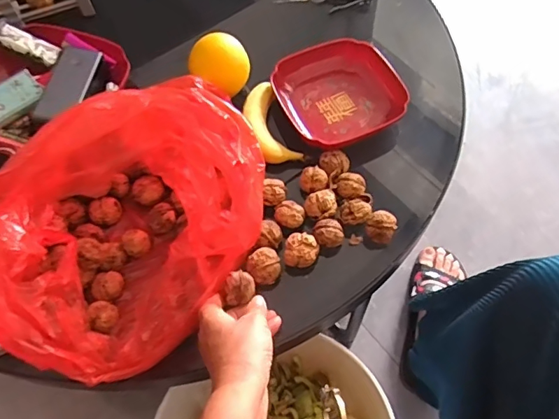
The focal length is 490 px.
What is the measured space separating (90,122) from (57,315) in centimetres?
18.7

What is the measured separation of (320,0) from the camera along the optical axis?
2.546 ft

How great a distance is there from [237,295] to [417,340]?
0.413m

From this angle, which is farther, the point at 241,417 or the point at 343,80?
the point at 343,80

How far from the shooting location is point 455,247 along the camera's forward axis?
37.60 inches

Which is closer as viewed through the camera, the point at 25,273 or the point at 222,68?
the point at 25,273

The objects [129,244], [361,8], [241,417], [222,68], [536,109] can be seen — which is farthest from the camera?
[536,109]

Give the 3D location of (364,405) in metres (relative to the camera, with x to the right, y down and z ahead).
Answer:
(0.102, 0.235, 0.581)

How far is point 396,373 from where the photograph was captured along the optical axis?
82.6 centimetres

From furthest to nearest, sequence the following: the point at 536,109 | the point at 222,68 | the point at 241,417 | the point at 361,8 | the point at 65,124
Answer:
1. the point at 536,109
2. the point at 361,8
3. the point at 222,68
4. the point at 65,124
5. the point at 241,417

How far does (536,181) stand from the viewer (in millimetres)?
1028

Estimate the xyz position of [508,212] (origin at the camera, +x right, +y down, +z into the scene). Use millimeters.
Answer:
(468, 6, 965)

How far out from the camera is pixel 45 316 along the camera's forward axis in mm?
460

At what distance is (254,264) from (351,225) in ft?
0.397

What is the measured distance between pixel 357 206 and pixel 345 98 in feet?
0.607

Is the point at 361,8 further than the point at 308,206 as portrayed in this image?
Yes

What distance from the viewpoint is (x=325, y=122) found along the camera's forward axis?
652 mm

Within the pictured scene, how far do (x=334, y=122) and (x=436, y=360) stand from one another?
356 millimetres

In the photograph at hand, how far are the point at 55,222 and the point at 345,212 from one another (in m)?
0.318

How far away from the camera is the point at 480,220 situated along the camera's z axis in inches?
37.65

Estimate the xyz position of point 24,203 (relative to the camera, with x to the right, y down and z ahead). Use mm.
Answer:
(-241, -6, 473)

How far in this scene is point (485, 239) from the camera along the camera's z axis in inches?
36.88

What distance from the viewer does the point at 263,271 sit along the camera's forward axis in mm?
531
